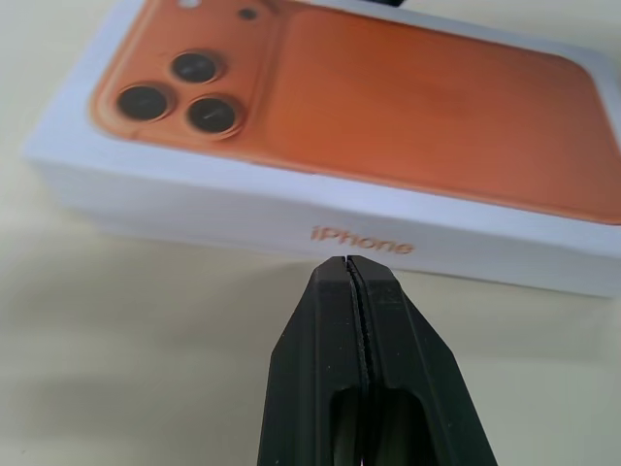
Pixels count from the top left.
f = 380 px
depth of the spot at pixel (285, 232) = 11cm.
measured depth of the spot at pixel (339, 275) = 8cm.
camera-to-spot at pixel (337, 152) distance = 10cm.
the spot at pixel (258, 108) distance to camera = 11cm.
lens-to-spot at pixel (496, 231) distance = 10cm.
